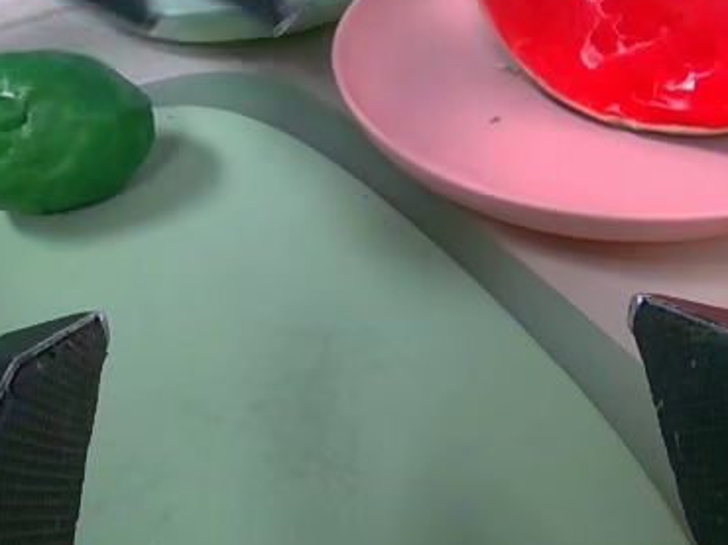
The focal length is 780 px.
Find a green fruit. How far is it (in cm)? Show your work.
Position in the image: (40, 130)
Endpoints: (37, 52), (37, 213)
Apparent size = 213 - 52 = 161 px
Real size ~ 5.0 cm
Depth = focal length * real size / apparent size = 780 * 5.0 / 161 = 24.2 cm
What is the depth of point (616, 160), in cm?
25.1
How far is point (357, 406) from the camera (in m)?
0.200
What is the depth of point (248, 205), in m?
0.257
